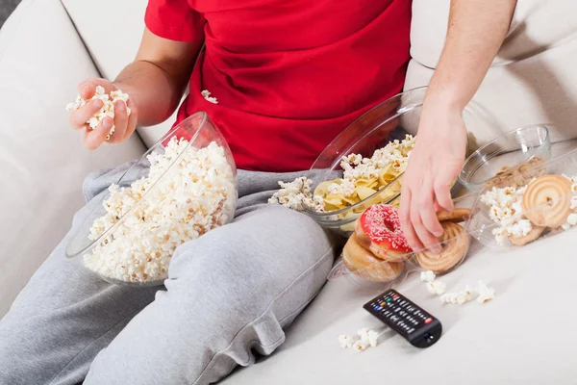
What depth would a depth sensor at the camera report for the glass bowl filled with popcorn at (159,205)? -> 1.35 meters
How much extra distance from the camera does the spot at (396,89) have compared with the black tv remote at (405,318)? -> 0.39 meters
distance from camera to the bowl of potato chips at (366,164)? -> 1.53 meters
